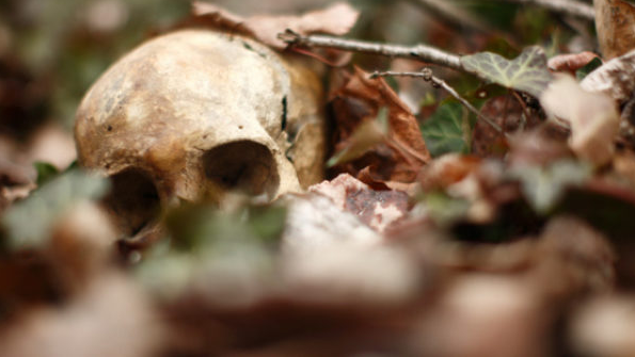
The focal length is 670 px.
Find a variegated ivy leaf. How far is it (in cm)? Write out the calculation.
Position in the image: (512, 69)
Endpoints: (461, 63), (552, 76)
Apparent span = √((552 - 461)² + (76 - 63)²) = 92 px
Actual span ≈ 5.2 cm
Depth = focal length × actual span / apparent span = 670 × 5.2 / 92 = 37.9 cm
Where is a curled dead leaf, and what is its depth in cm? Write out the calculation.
Position in the image: (397, 138)
Endpoints: (347, 79), (412, 181)
Apparent span = √((412 - 347)² + (181 - 79)²) = 121 px
Actual span ≈ 7.8 cm
Depth = focal length × actual span / apparent span = 670 × 7.8 / 121 = 43.2 cm
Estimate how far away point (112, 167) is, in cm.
39.7
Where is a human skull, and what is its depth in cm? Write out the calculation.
Position in the image: (201, 124)
Endpoints: (75, 134), (322, 113)
Apparent span = √((322 - 75)² + (134 - 113)²) = 248 px
Actual span ≈ 15.2 cm
Depth = focal length × actual span / apparent span = 670 × 15.2 / 248 = 41.1 cm
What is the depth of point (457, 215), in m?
0.30
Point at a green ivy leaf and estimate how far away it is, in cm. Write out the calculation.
Position in the image: (49, 207)
Endpoints: (8, 236), (105, 178)
Apparent span = √((105 - 8)² + (236 - 178)²) = 113 px
Actual span ≈ 5.4 cm
Depth = focal length × actual span / apparent span = 670 × 5.4 / 113 = 32.0 cm
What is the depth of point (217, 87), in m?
0.41
